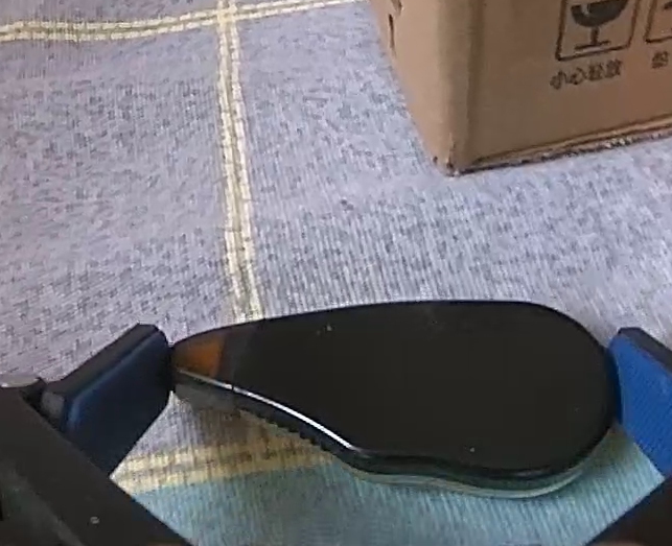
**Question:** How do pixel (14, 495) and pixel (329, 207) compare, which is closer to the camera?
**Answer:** pixel (14, 495)

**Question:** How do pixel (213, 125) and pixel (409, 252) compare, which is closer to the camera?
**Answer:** pixel (409, 252)

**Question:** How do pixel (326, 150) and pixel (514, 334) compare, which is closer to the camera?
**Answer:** pixel (514, 334)

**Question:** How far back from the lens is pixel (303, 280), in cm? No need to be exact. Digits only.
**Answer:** 18

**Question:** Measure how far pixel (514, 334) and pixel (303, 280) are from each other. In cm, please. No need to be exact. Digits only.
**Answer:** 6

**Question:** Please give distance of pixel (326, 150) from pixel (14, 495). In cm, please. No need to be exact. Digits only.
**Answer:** 14

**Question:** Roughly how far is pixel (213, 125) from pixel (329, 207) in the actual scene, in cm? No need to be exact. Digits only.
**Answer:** 5

